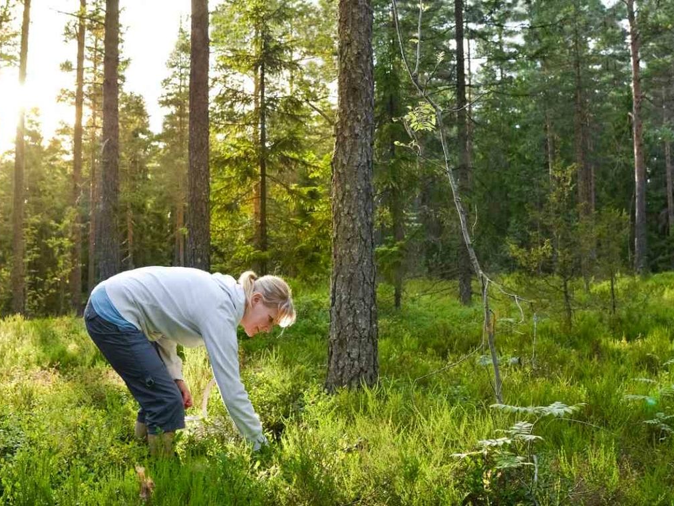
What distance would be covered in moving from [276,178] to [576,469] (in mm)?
9709

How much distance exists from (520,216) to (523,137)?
6985 millimetres

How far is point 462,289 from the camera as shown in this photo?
43.8ft

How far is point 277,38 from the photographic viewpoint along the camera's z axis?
1154 cm

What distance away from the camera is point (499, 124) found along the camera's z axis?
24265mm

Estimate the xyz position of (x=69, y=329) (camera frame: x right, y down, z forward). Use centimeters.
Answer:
(-472, 134, 931)

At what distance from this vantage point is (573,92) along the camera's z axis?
26.2 meters

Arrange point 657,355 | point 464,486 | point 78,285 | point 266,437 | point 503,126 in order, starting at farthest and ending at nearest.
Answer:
point 503,126 > point 78,285 > point 657,355 > point 266,437 > point 464,486

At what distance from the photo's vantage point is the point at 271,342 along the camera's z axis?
7.64m

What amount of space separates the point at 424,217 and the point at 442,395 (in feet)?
31.3

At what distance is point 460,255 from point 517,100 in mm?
22543

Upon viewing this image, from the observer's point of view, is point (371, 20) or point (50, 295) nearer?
point (371, 20)

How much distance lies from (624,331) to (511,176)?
2371 cm

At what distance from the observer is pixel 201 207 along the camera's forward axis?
9730 millimetres

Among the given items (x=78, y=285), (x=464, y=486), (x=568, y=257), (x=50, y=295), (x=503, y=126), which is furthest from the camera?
(x=50, y=295)

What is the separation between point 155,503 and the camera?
2.60 metres

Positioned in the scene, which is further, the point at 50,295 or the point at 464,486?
the point at 50,295

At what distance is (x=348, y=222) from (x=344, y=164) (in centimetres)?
57

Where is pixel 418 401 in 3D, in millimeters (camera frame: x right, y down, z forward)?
(678, 1238, 4439)

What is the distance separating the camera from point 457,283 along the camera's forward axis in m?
14.8

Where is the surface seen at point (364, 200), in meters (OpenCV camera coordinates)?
(0.26, -0.51, 5.15)

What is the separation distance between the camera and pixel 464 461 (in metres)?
3.12

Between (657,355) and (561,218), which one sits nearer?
(657,355)
